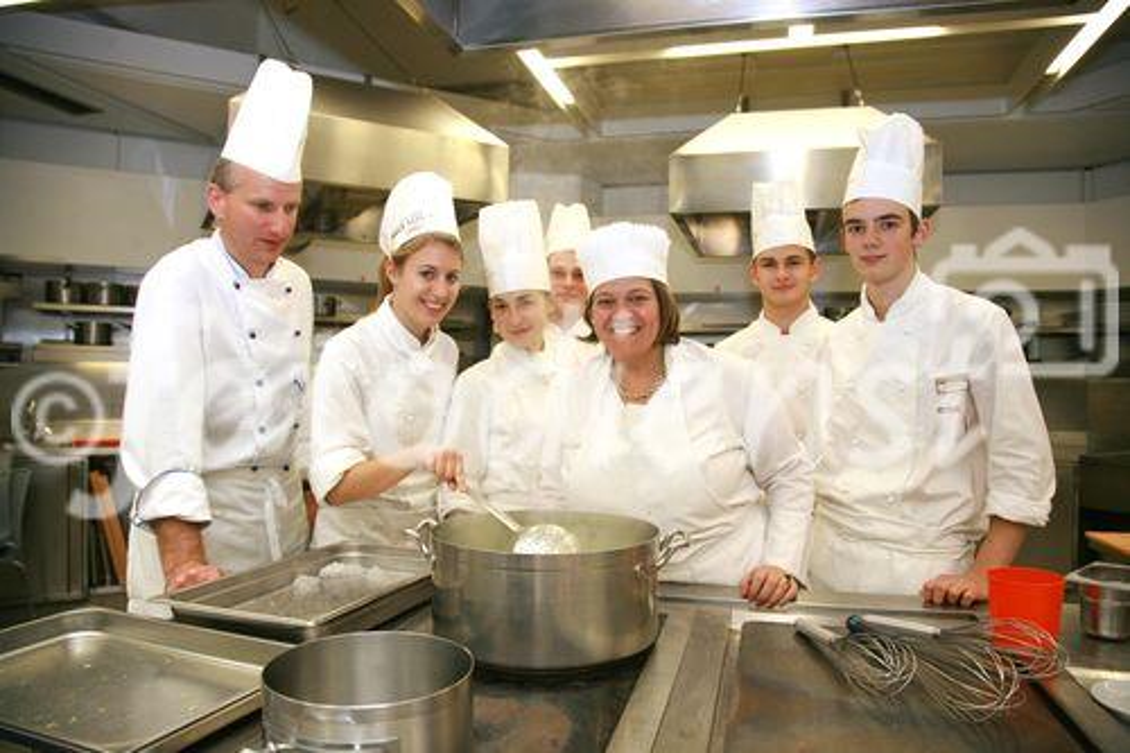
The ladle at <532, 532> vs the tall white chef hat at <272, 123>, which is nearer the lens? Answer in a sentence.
In the comparison between the ladle at <532, 532> and the tall white chef hat at <272, 123>, the closer to the camera is the ladle.
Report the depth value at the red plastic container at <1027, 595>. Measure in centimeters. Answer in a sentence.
The red plastic container at <1027, 595> lies at roughly 178.9 centimeters from the camera.
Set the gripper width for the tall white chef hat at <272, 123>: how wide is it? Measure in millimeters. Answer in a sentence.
Side to side, the width of the tall white chef hat at <272, 123> is about 160 millimeters.
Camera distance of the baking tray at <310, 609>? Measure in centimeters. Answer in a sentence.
The estimated depth of the baking tray at <310, 609> from the camera is 184.5 centimeters.
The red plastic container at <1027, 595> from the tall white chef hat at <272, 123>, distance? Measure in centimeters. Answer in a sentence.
The Euclidean distance from the red plastic container at <1027, 595> to the tall white chef hat at <272, 123> measures 186.3 centimeters.
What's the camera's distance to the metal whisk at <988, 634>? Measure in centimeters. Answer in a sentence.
The camera sees the metal whisk at <988, 634> at a depth of 177.5 centimeters.
